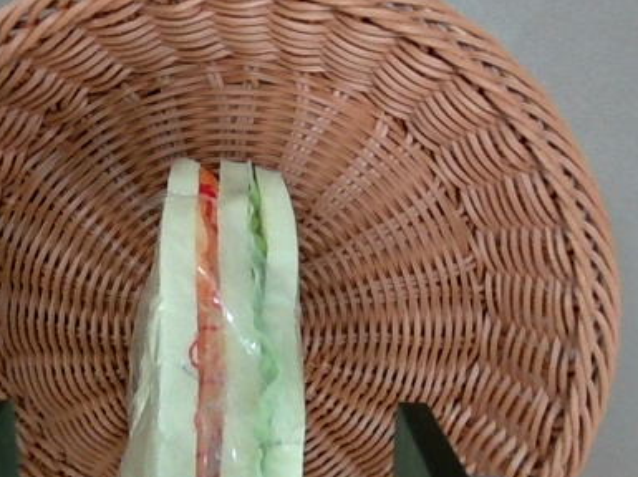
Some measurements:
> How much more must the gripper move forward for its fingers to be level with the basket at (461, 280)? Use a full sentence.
Along the tool axis, the basket sits beyond the tool tip by 0.113m.
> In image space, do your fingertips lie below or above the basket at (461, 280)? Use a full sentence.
The fingertips appear below the basket at (461, 280) in the photo.
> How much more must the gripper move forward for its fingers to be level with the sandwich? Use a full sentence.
Along the tool axis, the sandwich sits beyond the tool tip by 0.019m.
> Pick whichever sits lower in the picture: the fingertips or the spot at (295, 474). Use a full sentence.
In the picture, the spot at (295, 474) appears lower than the fingertips.
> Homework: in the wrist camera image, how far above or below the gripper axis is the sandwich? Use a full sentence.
In the gripper's frame, the sandwich sits relative to its pointing line, up or down, at 0.026m down.
